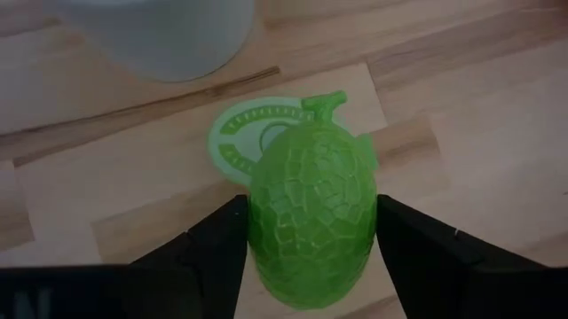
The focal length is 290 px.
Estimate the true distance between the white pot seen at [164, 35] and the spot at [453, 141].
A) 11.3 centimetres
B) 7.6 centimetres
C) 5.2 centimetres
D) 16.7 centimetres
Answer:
D
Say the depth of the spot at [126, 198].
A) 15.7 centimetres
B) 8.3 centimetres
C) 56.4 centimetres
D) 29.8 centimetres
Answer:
A
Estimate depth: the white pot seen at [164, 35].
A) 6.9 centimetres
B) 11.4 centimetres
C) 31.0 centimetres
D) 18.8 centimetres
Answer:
B
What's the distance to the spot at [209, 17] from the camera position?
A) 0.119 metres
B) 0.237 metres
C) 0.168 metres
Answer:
A
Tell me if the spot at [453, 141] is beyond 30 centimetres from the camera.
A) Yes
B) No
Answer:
B
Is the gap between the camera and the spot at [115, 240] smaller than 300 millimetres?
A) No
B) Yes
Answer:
B
